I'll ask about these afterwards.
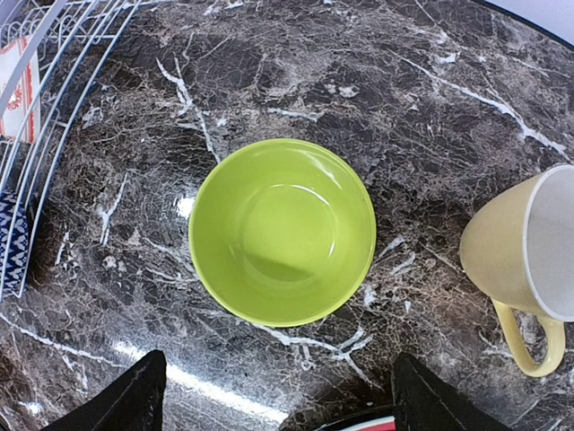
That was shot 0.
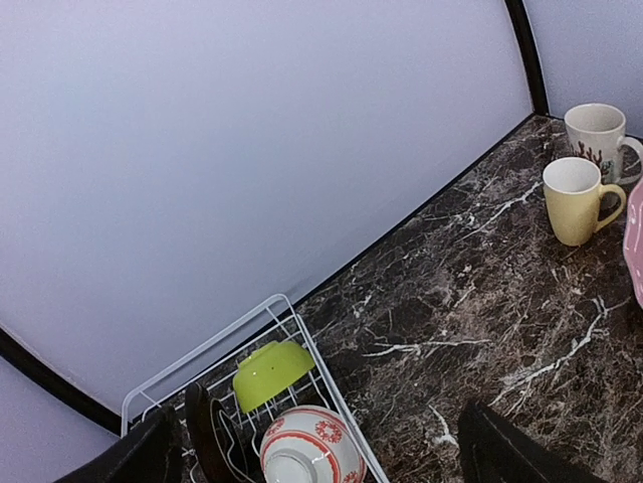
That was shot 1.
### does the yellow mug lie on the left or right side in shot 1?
Right

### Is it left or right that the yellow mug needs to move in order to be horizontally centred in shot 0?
Left

